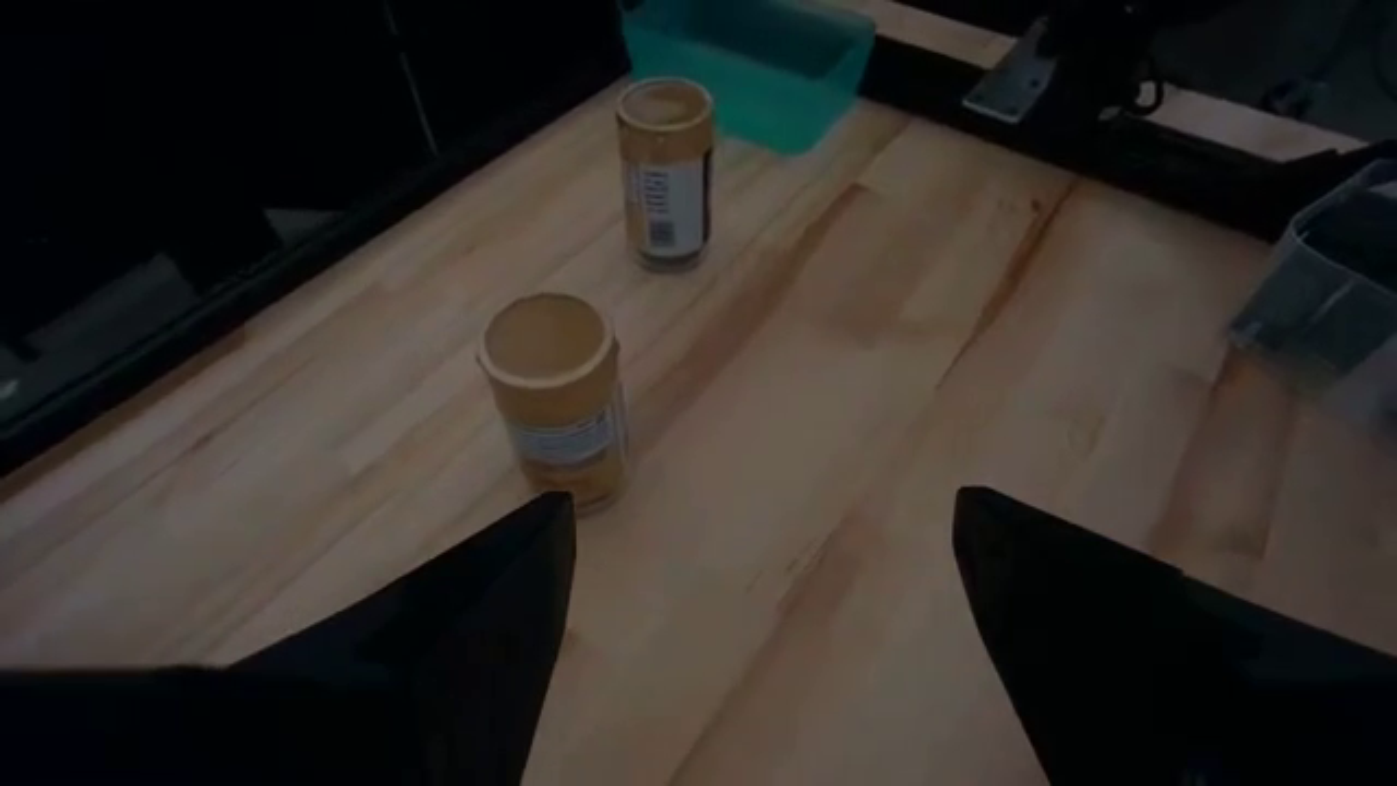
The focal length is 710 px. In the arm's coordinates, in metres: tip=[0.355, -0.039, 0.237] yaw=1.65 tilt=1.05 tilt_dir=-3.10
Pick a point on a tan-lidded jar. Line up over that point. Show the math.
Tan-lidded jar: pixel (551, 350)
Spot straight below the gripper: below the picture
Offset right in the picture ≈ -0.068 m
Offset up in the picture ≈ 0.154 m
Picture right, in the arm's axes = (cos(yaw), sin(yaw)) = (cos(1.65), sin(1.65)) = (-0.079, 0.997)
Picture up, in the arm's axes = (-sin(yaw), cos(yaw)) = (-0.997, -0.079)
Move = offset right * picture right + offset up * picture up = -0.068 * (-0.079, 0.997) + 0.154 * (-0.997, -0.079) = (-0.148, -0.080) m
Goal = tip + move = (0.355, -0.039) + (-0.148, -0.080) = (0.207, -0.119) m
Distance to move = sqrt((-0.148)^2 + (-0.080)^2) = 0.168 m
Lined up before moving (within 0.02 m)? 0.168 >= 0.02, so no
